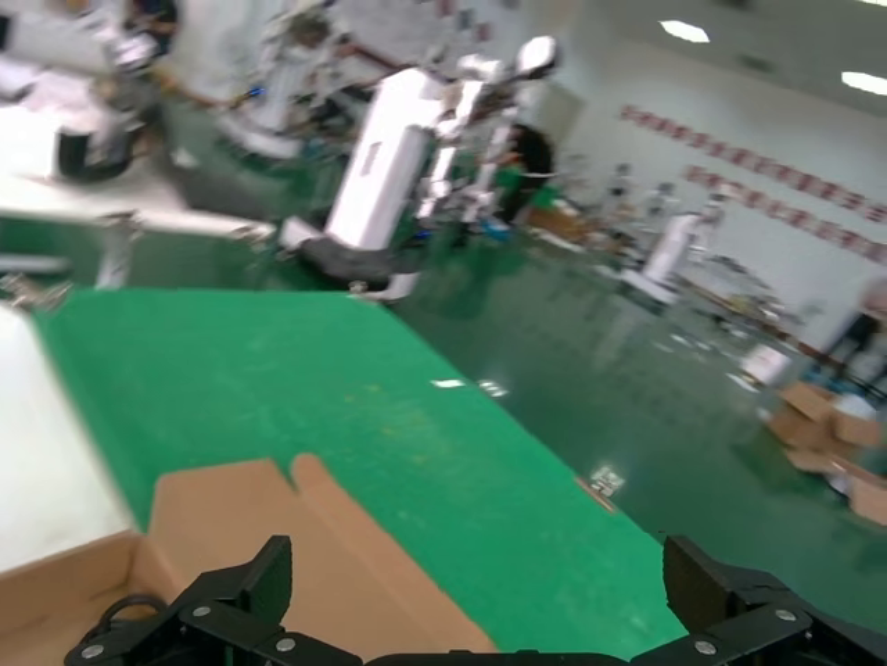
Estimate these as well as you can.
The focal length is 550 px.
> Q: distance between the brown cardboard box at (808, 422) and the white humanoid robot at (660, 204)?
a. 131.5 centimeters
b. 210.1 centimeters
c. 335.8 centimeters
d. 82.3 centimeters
c
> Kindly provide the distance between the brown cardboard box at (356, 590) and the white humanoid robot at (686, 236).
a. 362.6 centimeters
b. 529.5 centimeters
b
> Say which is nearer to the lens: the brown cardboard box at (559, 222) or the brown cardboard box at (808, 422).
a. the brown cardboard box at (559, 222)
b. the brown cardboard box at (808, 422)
b
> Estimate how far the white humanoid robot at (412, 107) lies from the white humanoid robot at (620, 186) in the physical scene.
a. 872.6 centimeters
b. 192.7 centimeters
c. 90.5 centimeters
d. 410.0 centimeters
d
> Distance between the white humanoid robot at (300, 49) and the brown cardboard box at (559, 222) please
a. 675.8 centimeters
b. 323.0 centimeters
b
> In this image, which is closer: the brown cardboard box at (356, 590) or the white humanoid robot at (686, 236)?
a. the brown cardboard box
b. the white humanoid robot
a
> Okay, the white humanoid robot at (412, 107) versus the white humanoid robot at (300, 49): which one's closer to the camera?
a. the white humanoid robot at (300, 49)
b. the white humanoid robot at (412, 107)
b
